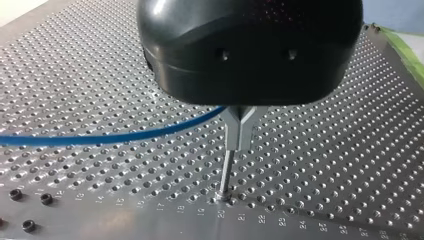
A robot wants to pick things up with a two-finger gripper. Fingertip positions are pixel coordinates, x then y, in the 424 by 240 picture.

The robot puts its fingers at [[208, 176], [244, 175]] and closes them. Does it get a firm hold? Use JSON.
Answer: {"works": true}

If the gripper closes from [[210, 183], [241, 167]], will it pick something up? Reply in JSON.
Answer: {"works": true}

